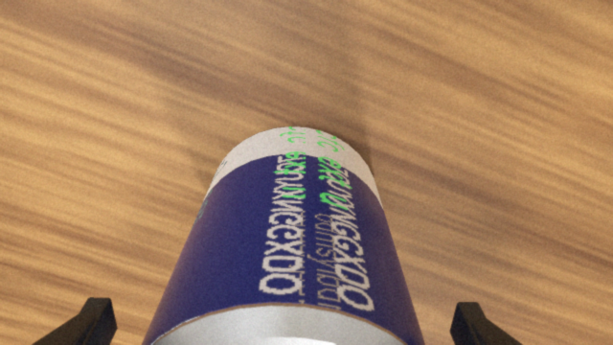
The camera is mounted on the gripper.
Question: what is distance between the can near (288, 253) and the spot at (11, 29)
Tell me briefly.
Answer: Just about 14.5 centimeters.

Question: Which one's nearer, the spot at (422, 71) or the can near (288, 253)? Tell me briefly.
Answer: That's the can near (288, 253).

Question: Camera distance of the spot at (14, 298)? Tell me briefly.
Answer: That's 22.1 centimeters.

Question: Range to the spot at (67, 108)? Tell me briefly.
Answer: Maybe 17.6 centimeters.

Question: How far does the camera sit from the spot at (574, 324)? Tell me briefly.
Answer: I'd estimate 22.8 centimeters.

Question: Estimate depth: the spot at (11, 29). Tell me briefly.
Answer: Approximately 16.2 centimeters.

